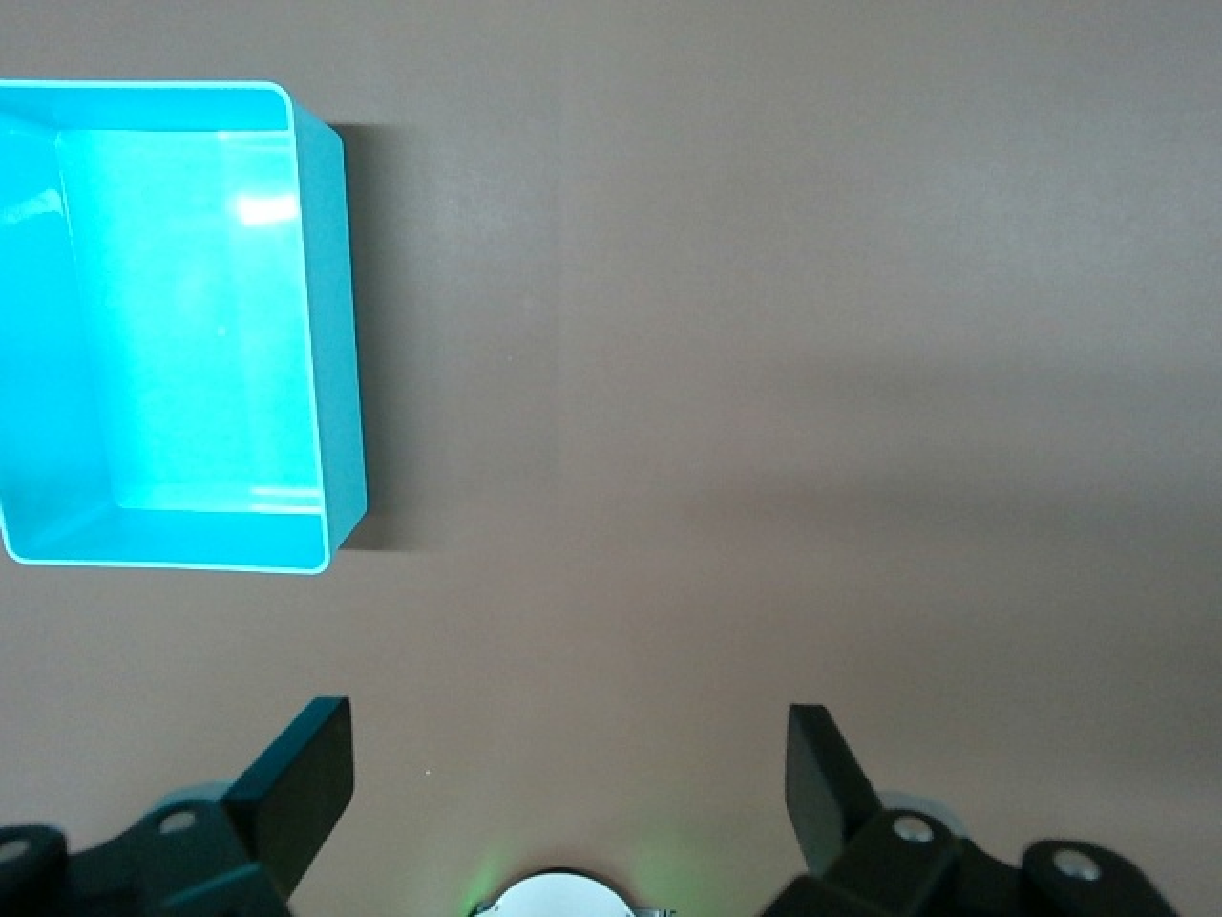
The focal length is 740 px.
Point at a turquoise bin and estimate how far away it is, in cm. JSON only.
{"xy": [329, 325], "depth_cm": 53.4}
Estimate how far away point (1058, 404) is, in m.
0.57
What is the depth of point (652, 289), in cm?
56.7
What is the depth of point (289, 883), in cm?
12.3
